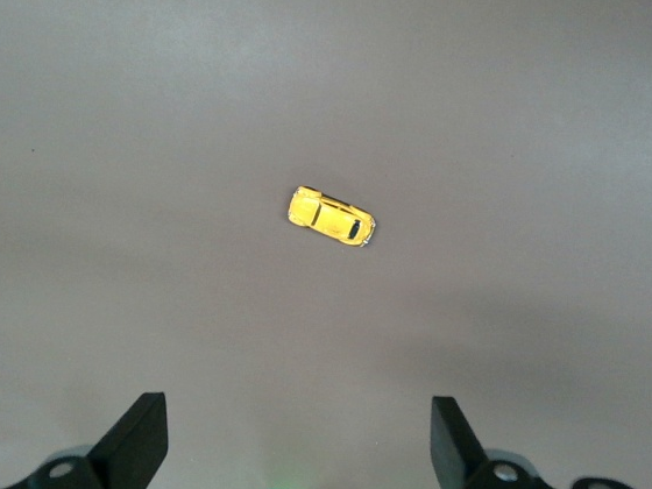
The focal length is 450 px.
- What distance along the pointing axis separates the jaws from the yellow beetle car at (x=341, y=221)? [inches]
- 15.5in
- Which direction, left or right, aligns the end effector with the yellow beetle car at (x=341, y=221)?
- right
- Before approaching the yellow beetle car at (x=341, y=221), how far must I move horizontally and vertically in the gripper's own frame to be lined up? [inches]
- right 1.0in, up 1.5in
